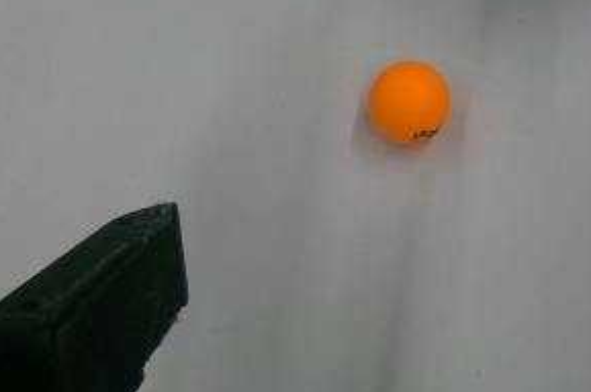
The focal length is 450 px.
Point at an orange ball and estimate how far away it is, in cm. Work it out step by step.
Location: (407, 99)
Edges: (408, 62), (408, 143)
Size in pixels = 143 - 62 = 81 px
Physical size ≈ 3.8 cm
Depth = focal length × physical size / size in pixels = 450 × 3.8 / 81 = 21.1 cm
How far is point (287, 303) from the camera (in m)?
0.222
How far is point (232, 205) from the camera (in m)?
0.242
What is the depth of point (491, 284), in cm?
21.2
